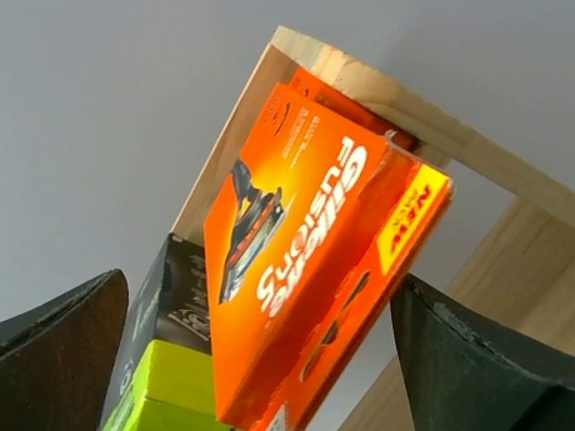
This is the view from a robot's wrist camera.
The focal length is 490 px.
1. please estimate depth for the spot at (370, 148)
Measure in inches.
That's 5.4 inches.
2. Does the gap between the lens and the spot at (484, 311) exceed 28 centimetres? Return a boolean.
true
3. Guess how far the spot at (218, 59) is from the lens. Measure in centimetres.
Somewhere near 44.4 centimetres.
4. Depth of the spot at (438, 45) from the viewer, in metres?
The spot at (438, 45) sits about 0.453 metres away.
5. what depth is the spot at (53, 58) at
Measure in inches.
The camera is 16.9 inches from the spot at (53, 58).
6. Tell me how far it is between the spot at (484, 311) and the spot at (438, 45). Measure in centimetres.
I get 24.3 centimetres.
